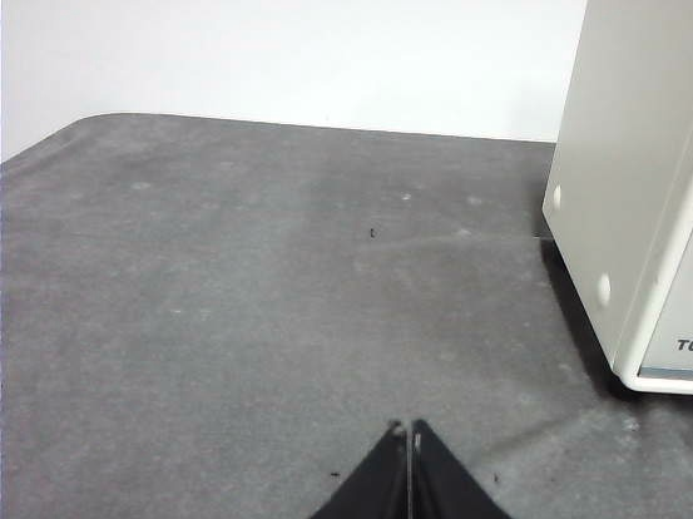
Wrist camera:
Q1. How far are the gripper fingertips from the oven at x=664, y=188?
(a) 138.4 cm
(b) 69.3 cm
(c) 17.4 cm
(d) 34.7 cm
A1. (c) 17.4 cm

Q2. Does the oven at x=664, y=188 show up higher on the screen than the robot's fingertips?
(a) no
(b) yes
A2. (b) yes

